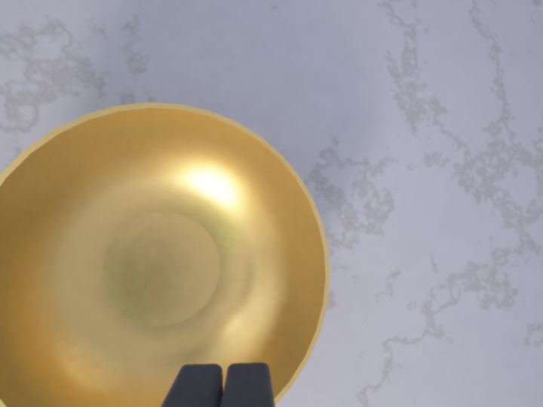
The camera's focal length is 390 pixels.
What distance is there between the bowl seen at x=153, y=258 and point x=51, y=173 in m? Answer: Roughly 0.081 m
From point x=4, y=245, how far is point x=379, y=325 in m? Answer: Roughly 0.259 m
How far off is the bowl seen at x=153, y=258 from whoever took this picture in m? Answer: Roughly 0.253 m
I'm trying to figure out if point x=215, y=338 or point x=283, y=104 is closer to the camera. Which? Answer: Point x=215, y=338
